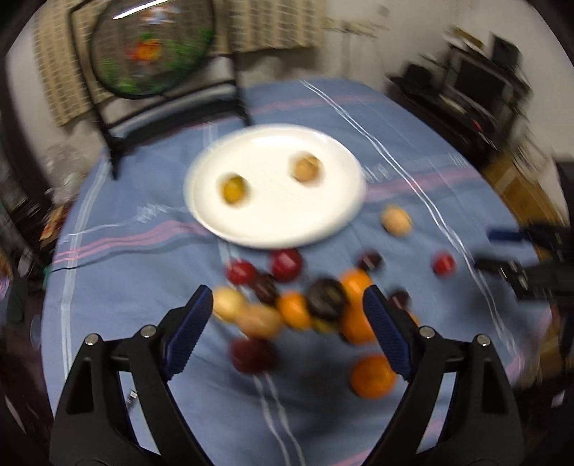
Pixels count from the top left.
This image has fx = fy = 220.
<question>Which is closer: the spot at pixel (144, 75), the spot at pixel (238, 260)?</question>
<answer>The spot at pixel (238, 260)</answer>
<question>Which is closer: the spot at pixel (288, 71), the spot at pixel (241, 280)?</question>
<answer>The spot at pixel (241, 280)</answer>
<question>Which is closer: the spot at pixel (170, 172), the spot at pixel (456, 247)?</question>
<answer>The spot at pixel (456, 247)</answer>
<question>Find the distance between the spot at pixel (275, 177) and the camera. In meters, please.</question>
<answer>Approximately 0.338 m</answer>
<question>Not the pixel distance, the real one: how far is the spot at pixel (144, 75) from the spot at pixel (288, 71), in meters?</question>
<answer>Approximately 0.879 m</answer>
